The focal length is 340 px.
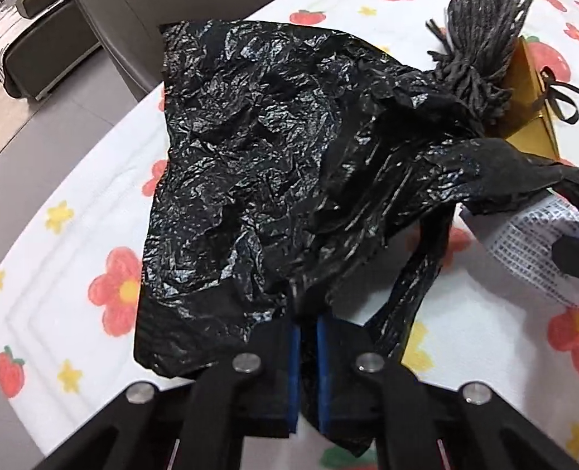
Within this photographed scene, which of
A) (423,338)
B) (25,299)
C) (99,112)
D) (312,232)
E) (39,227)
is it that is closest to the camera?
(312,232)

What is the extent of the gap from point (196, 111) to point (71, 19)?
202.5cm

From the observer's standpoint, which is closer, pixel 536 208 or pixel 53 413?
pixel 536 208

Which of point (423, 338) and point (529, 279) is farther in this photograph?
point (423, 338)

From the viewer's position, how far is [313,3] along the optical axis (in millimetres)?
289

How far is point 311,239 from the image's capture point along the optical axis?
105 millimetres

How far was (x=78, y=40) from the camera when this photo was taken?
148.0 centimetres

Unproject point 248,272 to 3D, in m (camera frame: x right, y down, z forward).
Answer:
(-0.015, 0.014, 0.124)

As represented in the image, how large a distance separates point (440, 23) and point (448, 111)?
236 millimetres

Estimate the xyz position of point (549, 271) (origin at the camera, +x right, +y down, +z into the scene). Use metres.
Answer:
(0.113, 0.018, 0.118)

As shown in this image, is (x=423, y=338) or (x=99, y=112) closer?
(x=423, y=338)

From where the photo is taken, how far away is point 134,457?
51 mm

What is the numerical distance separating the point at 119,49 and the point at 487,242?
62.5cm

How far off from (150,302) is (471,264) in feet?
0.515

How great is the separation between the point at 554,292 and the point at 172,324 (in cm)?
16.8

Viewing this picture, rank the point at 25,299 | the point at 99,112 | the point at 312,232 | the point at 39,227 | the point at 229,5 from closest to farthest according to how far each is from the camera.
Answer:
1. the point at 312,232
2. the point at 25,299
3. the point at 39,227
4. the point at 229,5
5. the point at 99,112

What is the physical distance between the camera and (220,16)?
0.651 meters

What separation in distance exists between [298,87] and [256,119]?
0.026 metres

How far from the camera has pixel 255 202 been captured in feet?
0.459

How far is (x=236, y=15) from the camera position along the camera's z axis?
684 millimetres

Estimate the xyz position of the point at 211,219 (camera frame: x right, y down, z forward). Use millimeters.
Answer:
(-34, -6, 144)

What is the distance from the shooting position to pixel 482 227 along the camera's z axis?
0.134 metres

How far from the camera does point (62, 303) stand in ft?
0.567
